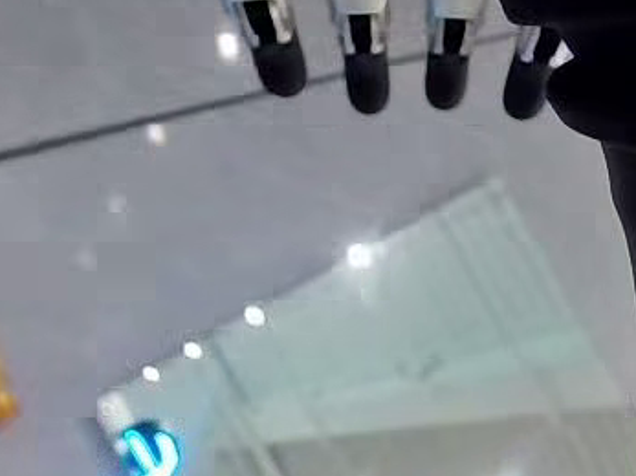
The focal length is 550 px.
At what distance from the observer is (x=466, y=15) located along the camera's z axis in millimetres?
153

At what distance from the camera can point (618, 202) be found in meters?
0.06

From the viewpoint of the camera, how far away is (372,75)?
0.16 meters

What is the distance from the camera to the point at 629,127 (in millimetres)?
46

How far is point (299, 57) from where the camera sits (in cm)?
16.3

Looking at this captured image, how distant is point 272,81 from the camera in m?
0.18

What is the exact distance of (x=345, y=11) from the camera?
0.430 feet

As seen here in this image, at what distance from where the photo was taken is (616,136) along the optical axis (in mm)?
48
